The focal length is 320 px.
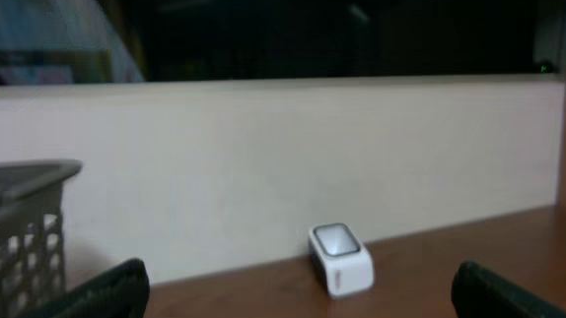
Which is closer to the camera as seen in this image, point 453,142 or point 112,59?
point 112,59

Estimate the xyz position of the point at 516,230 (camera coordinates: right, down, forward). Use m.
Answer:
(0.572, 0.177, 0.749)

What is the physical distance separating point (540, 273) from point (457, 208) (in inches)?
9.95

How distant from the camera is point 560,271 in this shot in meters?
0.576

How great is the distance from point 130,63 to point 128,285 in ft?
1.971

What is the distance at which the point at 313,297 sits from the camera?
532 mm

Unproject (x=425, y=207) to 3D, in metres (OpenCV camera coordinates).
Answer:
(0.353, 0.119, 0.772)

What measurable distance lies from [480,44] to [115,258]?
979mm

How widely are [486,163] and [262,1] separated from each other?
0.685m

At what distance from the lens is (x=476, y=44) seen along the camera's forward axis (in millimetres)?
817

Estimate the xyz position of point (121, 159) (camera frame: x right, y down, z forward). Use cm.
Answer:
(-27.2, 0.0, 55.4)

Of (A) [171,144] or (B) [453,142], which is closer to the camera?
(A) [171,144]

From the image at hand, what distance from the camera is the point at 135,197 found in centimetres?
56.5

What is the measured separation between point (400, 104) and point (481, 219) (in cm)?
40.6

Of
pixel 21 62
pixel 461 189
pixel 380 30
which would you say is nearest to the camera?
pixel 21 62

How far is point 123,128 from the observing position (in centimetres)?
54.9

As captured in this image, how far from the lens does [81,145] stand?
53.6 centimetres

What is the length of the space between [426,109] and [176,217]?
0.584 metres

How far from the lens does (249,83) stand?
0.612 m

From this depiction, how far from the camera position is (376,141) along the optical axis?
2.282 ft

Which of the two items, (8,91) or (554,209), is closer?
(8,91)

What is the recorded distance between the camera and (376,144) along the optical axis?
2.287 ft

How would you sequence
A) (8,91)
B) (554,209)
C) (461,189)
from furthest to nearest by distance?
(554,209), (461,189), (8,91)
